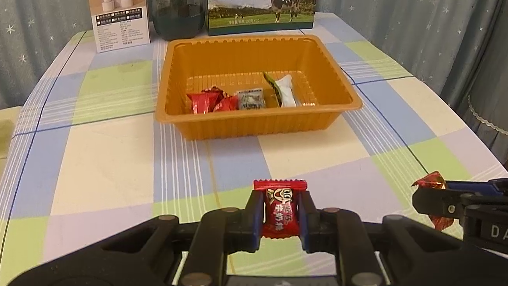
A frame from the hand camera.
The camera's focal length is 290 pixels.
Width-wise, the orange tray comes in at 27.5 cm.
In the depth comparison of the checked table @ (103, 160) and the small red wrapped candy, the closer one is the small red wrapped candy.
